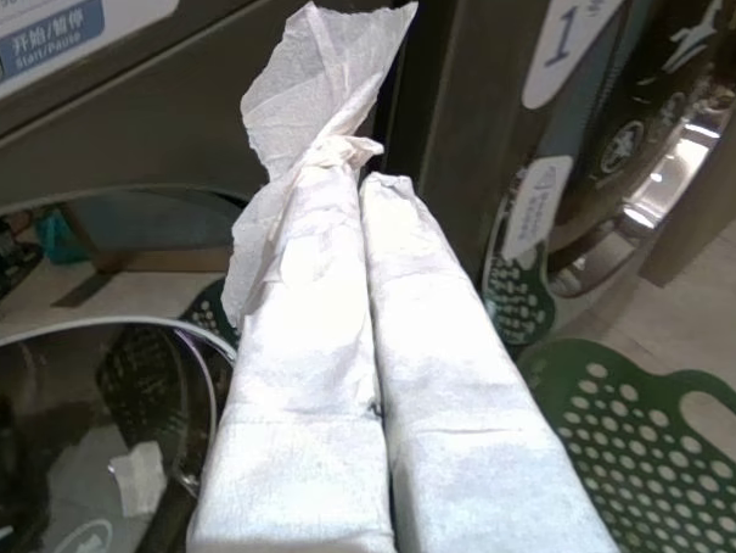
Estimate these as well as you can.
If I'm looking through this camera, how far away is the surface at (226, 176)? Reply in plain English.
It's about 337 mm away.
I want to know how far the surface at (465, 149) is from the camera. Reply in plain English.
Estimated at 514 mm.
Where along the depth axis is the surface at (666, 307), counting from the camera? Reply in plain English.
Around 1394 mm.
